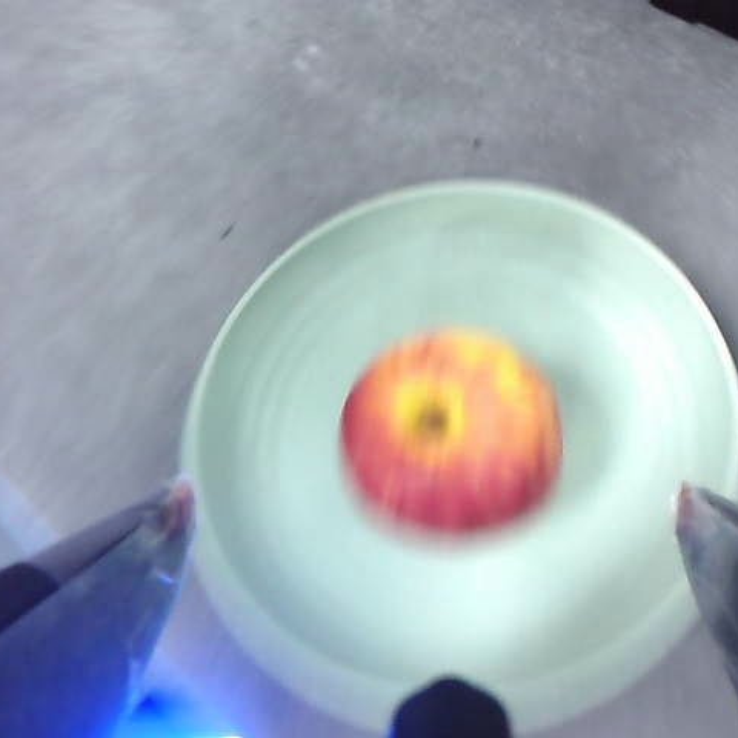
How much more forward travel do the fingers need to be level with the green plate at (552, 608)? 8.0 centimetres from the fingertips.
You're trying to reach the green plate at (552, 608). Move left or right? I'd say right.
How far in front of the end effector tip, along its axis, is the apple at (449, 418)? Close to 6.7 centimetres.
How far does the apple at (449, 418) sit to either side of the jaws? Approximately 0.3 centimetres to the right.
Where does the green plate at (552, 608) lie vertically with respect to the gripper's line of approach, according to the wrist camera? Approximately 9.4 centimetres down.
